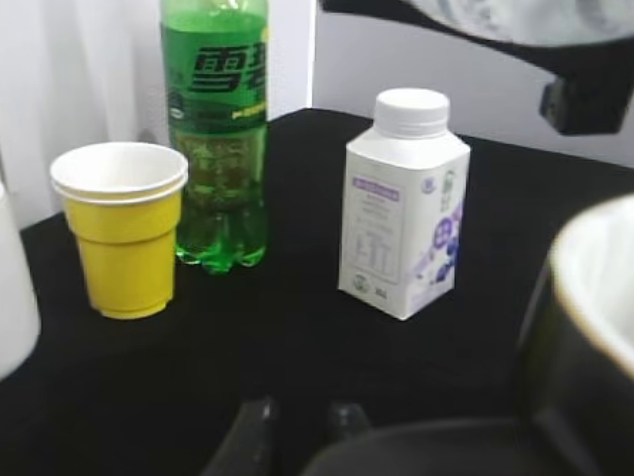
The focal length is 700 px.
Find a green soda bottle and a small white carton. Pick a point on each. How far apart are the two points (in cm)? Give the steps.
Green soda bottle: pixel (215, 106), depth ≈ 40.0 cm
Small white carton: pixel (402, 204), depth ≈ 38.0 cm
Gap in the image plane ≈ 11.8 cm
Depth gap = 40.0 - 38.0 = 2.0 cm
Straight-line distance = √(gap in the image plane² + depth gap²) = √(11.8² + 2.0²) = 12.0 cm
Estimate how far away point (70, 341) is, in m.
0.380
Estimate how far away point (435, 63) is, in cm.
72.1
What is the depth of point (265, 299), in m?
0.421
